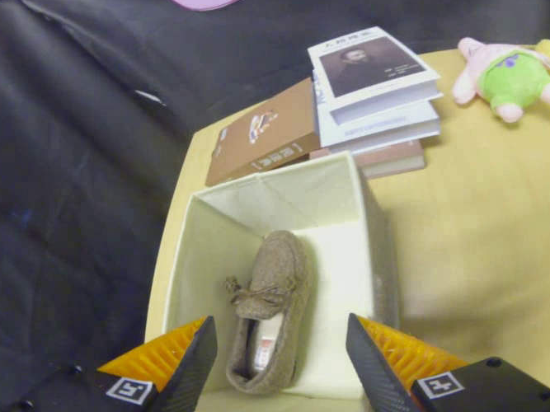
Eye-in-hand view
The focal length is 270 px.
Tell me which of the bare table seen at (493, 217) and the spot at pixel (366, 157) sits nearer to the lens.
It's the bare table seen at (493, 217).
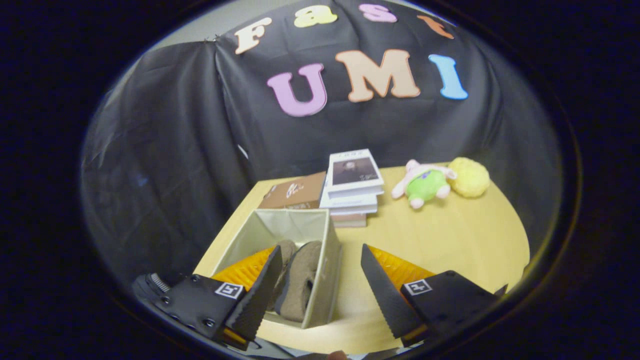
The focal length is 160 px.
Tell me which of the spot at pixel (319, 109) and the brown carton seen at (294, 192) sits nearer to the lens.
It's the brown carton seen at (294, 192).
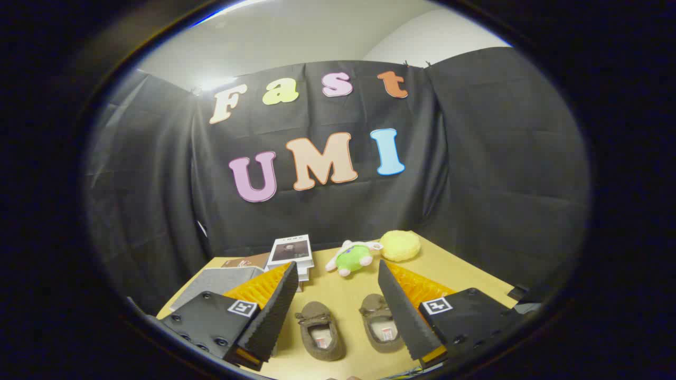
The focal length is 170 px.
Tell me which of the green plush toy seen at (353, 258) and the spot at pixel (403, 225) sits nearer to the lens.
It's the green plush toy seen at (353, 258).
